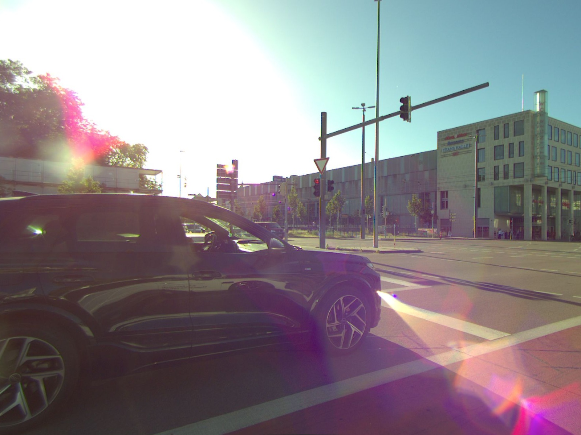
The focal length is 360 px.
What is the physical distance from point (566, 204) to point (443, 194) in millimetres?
22283

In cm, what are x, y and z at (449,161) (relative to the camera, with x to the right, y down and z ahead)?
(3179, -1089, 7038)

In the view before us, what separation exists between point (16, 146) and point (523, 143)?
7443 centimetres

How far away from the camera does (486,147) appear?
64.2 meters

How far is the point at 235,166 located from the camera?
110ft

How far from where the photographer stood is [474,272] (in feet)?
33.1

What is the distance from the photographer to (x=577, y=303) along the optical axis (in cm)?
643

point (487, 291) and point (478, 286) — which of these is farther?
point (478, 286)

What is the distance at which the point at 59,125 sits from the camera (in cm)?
4838

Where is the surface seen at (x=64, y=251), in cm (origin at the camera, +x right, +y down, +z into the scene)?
(-167, 24, 271)

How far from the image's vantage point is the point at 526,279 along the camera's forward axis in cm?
905

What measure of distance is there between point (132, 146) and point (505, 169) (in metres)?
67.2

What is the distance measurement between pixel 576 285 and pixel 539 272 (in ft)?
7.29

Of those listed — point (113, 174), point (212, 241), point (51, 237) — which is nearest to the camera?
point (51, 237)

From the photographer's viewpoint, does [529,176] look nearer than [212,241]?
No

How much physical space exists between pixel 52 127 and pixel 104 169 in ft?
34.3

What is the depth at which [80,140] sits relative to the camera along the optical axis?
50162mm

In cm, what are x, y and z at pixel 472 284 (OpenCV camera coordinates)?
(422, 151, 811)

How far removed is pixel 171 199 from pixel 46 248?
1010 mm

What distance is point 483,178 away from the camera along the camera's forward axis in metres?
64.6

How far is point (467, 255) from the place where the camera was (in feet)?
51.1

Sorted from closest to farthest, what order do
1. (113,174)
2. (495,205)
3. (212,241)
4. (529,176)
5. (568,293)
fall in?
(212,241) < (568,293) < (113,174) < (529,176) < (495,205)

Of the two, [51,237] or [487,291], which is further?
[487,291]
